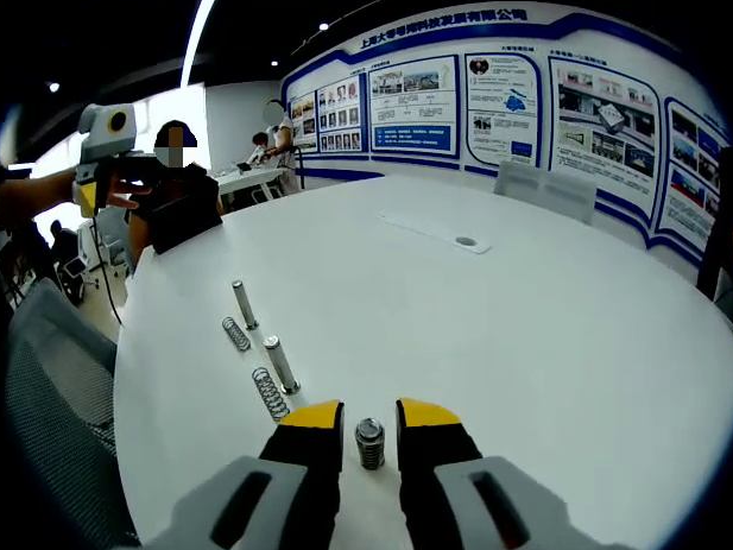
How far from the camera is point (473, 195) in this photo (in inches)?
32.32

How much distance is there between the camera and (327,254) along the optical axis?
1.353ft

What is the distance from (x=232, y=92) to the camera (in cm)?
319.1

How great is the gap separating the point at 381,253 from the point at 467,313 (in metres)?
0.182

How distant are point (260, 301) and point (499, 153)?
2150mm

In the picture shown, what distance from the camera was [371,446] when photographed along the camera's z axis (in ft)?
0.338

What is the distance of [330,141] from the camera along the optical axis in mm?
3277

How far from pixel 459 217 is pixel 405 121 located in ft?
7.327

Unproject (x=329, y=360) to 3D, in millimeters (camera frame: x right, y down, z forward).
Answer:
(-34, 78, 218)

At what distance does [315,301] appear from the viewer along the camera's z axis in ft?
0.980

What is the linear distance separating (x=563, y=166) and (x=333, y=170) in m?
3.021

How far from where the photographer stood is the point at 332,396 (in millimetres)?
185

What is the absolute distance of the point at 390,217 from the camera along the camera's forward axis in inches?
22.36

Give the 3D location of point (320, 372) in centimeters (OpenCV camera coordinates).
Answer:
(-4.1, 8.6, 20.6)

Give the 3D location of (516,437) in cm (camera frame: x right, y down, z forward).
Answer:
(11.3, 12.2, 13.4)

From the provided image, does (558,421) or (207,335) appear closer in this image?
(558,421)

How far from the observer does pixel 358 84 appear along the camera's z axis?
245.6 centimetres

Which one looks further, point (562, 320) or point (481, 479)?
point (562, 320)

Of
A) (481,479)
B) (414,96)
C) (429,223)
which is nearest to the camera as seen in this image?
(481,479)

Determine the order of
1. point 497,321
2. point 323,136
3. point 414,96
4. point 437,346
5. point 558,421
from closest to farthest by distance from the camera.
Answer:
1. point 558,421
2. point 437,346
3. point 497,321
4. point 414,96
5. point 323,136

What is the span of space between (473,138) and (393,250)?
79.67 inches

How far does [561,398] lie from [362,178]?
127.91 inches

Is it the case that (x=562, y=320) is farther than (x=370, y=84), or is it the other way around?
(x=370, y=84)
